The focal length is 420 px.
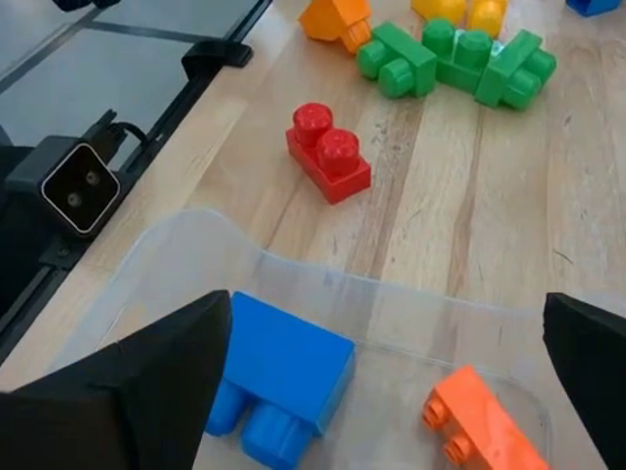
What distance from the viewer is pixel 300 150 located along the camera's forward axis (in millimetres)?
287

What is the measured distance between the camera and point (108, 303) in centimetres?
25.5

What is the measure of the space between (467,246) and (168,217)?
194mm

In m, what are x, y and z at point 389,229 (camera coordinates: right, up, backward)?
(0.049, 0.004, -0.263)

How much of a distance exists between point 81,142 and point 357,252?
0.178m

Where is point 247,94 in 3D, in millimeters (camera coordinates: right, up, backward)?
(-54, 117, -357)

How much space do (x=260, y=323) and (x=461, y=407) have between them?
9.2 centimetres

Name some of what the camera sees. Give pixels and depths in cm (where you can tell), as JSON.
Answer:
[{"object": "blue block", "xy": [277, 377], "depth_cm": 17.7}, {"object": "red brick", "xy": [329, 152], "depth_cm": 26.1}, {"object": "clear box", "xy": [192, 263]}]

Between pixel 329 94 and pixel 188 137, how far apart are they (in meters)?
0.117

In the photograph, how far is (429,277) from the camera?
24.1 centimetres

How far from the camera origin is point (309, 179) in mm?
295

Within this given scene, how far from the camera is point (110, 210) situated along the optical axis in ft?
0.949

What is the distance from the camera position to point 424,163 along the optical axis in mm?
293

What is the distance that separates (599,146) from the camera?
286 millimetres

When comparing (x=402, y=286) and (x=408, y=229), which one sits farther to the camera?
(x=408, y=229)

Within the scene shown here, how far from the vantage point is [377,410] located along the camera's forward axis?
20.2 cm

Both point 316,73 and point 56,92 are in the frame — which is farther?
point 56,92
